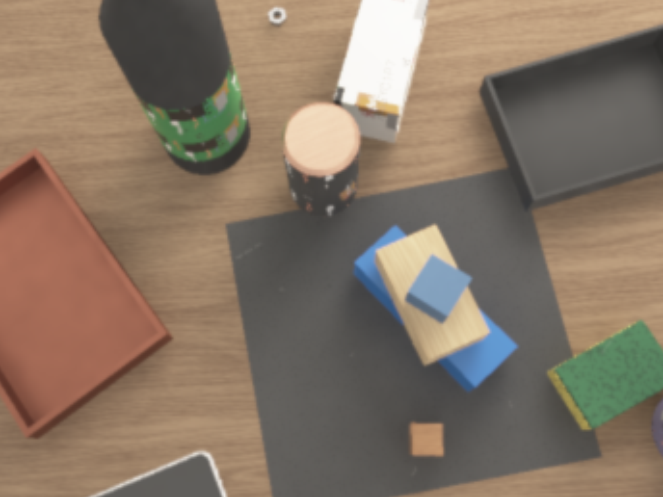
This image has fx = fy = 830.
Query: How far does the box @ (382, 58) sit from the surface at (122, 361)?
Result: 364 mm.
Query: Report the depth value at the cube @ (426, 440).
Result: 724 mm.
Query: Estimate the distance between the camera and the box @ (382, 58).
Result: 771 mm.
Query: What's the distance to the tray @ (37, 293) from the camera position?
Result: 786 mm.
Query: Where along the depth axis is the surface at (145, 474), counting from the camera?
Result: 738 mm.
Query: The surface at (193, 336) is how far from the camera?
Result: 777 mm.
